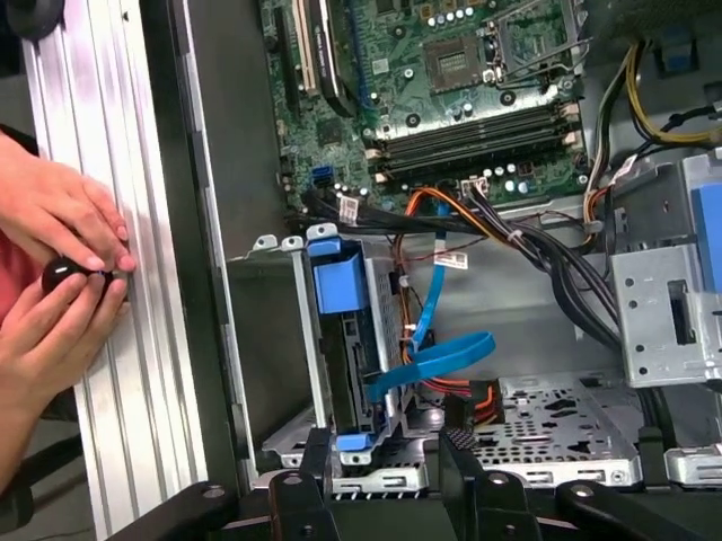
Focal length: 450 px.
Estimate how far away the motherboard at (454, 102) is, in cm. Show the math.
Real span ≈ 24.8 cm
Edges: (274, 107), (576, 100)
Span in the image = √((576 - 274)² + (107 - 100)²) = 302 px
Depth = focal length · real span / span in the image = 450 · 24.8 / 302 = 37.0 cm
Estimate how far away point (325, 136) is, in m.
0.387
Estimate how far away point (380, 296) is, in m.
0.259
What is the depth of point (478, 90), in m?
0.353
